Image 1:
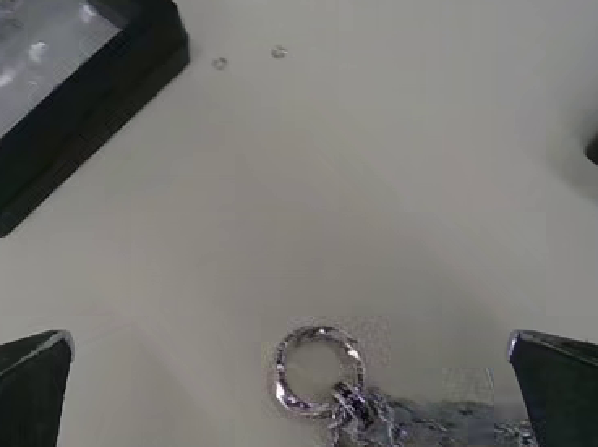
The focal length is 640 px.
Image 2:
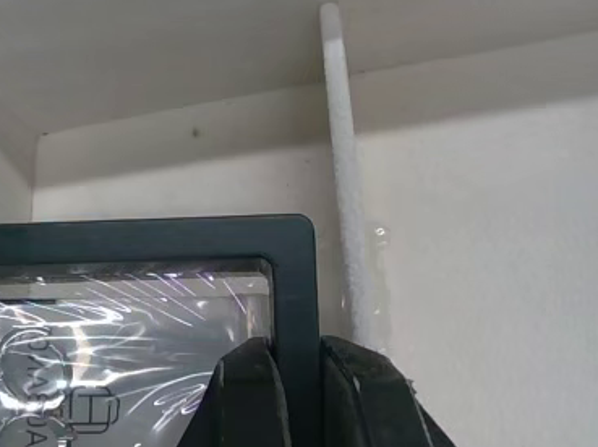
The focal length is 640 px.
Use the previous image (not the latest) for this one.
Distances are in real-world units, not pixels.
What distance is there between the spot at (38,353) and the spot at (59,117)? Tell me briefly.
~84 millimeters
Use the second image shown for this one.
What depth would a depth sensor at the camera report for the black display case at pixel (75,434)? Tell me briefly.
About 94 millimeters from the camera.
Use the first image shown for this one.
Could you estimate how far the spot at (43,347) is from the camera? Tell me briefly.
The camera is 87 millimeters from the spot at (43,347).
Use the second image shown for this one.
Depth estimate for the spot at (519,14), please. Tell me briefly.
135 millimeters or so.
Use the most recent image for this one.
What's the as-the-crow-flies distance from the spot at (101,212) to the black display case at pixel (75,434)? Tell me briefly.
Best guess: 62 millimeters.
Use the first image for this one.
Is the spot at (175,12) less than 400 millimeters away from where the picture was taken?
Yes.
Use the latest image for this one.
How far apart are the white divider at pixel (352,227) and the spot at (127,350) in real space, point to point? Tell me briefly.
My estimate is 43 millimeters.
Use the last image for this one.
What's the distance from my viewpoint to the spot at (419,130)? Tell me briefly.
141 millimeters from the camera.
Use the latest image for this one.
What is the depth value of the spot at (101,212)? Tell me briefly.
I'd say 143 millimeters.
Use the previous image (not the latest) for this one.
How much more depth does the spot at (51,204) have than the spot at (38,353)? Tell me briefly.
The spot at (51,204) is farther by 77 millimeters.
